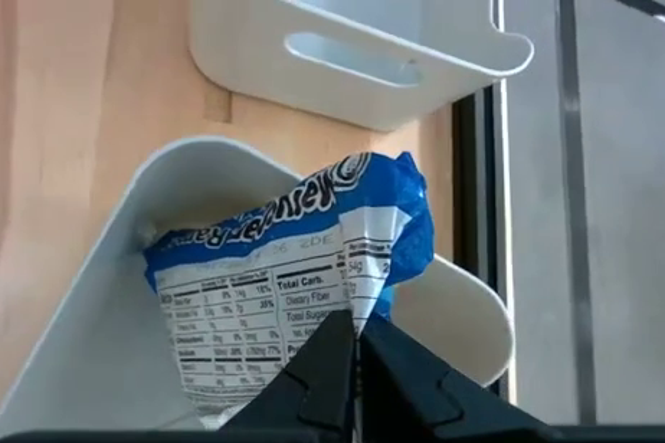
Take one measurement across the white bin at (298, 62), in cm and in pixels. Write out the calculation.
Actual span ~ 14.0 cm
Edges: (197, 65), (526, 65)
Apparent span = 526 - 197 = 329 px
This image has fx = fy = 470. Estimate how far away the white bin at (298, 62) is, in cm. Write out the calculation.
Distance from the camera = focal length * actual span / apparent span = 470 * 14.0 / 329 = 20.0 cm
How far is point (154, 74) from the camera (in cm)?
21.3
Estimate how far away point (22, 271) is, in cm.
18.4
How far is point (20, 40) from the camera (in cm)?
19.4
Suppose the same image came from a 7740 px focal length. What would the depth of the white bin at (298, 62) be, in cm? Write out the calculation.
Distance from the camera = focal length * actual span / apparent span = 7740 * 14.0 / 329 = 329.4 cm
